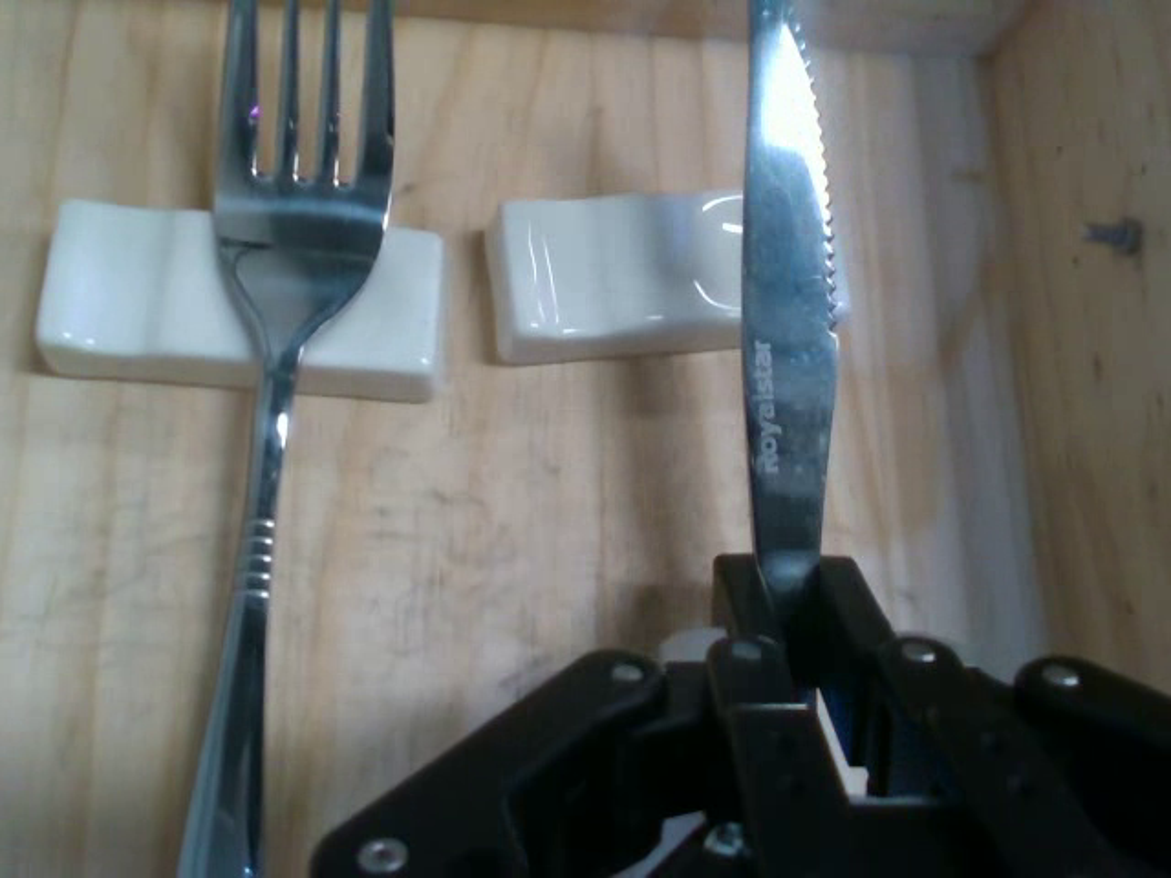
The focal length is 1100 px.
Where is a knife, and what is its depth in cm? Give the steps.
Location: (787, 366)
Edge pixels: (743, 310), (837, 310)
Apparent span = 837 - 743 = 94 px
Physical span: about 1.5 cm
Distance = focal length * physical span / apparent span = 1100 * 1.5 / 94 = 17.6 cm
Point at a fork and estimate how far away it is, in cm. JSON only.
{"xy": [284, 366], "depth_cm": 21.4}
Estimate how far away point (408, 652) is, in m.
0.219
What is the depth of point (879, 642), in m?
0.148
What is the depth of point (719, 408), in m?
0.243
